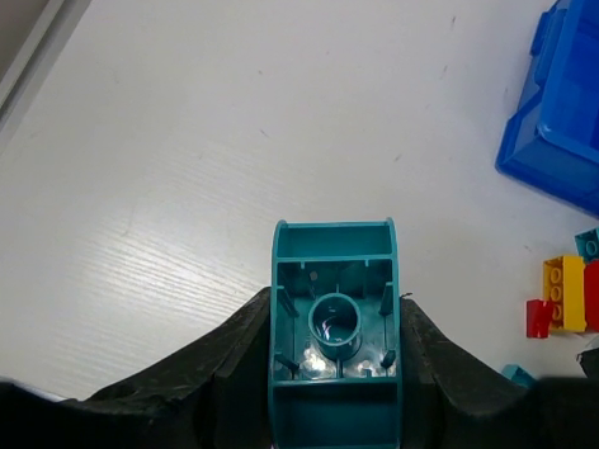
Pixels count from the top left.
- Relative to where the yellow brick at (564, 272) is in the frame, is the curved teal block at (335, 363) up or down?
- Down.
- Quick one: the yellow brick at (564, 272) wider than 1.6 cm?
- Yes.
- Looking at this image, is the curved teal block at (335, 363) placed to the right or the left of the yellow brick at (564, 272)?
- Left.
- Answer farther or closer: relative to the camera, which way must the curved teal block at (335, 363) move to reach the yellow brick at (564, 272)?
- Farther.
